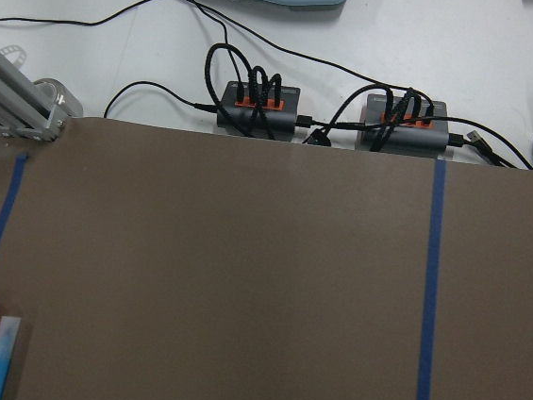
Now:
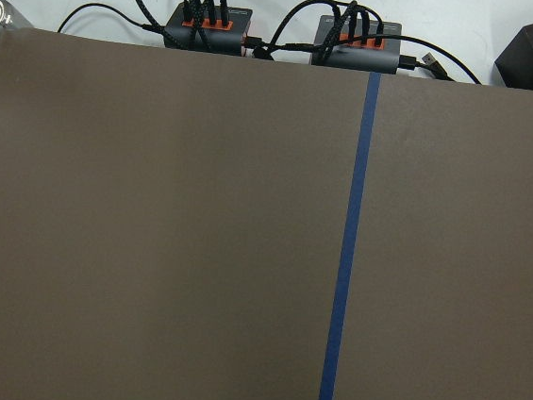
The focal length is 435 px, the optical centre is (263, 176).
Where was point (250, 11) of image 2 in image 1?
[298, 90]
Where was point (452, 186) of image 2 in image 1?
[525, 273]
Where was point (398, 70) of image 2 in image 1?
[447, 147]
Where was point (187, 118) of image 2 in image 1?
[259, 207]
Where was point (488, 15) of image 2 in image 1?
[524, 92]
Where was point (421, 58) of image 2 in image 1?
[466, 136]
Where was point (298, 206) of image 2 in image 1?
[377, 296]
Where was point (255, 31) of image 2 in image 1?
[303, 108]
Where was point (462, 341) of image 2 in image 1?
out of view
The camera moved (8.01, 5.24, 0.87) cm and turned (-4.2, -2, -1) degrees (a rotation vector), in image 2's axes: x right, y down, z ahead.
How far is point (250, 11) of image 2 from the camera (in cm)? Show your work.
In image 1: (298, 90)
Lens distortion: small
Without the rotation = (298, 90) rotated by (4.2, 2, 1) degrees = (316, 57)
Shift in x = 316 - 250 = 66 px
Pixels from centre = 316 - 263 = 53 px
Depth = (focal length * move right - pixels from centre * move ahead) / shift = (435 * 8.01 - 53 * 0.87) / 66 = (3484.35 - 46.11) / 66 = 3438.24 / 66 = 52.1 cm
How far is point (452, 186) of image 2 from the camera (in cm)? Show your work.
In image 1: (525, 273)
Lens distortion: small
Without the rotation = (525, 273) rotated by (4.2, 2, 1) degrees = (541, 246)
Shift in x = 541 - 452 = 89 px
Pixels from centre = 541 - 263 = 278 px
Depth = (focal length * move right - pixels from centre * move ahead) / shift = (435 * 8.01 - 278 * 0.87) / 89 = (3484.35 - 241.86) / 89 = 3242.49 / 89 = 36.4 cm
